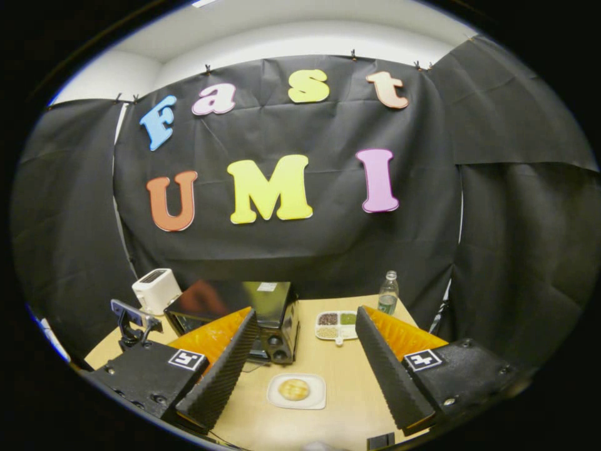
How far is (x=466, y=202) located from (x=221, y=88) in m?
1.385

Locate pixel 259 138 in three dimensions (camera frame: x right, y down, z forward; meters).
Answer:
(-0.184, -0.441, 0.801)

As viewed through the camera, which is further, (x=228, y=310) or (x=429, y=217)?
(x=429, y=217)

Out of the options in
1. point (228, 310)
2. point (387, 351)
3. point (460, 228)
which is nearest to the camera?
point (387, 351)

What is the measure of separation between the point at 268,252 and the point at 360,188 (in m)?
0.489

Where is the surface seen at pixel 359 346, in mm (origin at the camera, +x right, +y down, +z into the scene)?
(173, 411, 477)

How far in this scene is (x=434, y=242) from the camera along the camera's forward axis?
2.608ft

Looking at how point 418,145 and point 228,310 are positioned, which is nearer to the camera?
point 228,310

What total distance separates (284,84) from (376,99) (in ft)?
1.532

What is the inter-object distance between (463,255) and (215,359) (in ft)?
3.471

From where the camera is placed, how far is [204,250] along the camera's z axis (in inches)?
32.40

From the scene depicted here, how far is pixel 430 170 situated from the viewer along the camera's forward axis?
0.766m

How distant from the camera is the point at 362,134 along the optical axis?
2.579ft

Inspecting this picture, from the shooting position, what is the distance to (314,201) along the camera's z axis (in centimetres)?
81.6

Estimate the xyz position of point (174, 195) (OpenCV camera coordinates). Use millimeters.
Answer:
(-599, -166, 803)

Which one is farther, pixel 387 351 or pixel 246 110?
pixel 246 110

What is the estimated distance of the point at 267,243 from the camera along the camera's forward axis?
828 mm

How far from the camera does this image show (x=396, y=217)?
0.803 m

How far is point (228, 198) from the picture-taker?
0.816 metres

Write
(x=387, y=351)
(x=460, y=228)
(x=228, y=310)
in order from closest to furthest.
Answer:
(x=387, y=351)
(x=228, y=310)
(x=460, y=228)

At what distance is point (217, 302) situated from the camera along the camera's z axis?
0.466 m

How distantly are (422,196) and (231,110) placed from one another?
3.335ft

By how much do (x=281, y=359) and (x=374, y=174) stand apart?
2.701ft
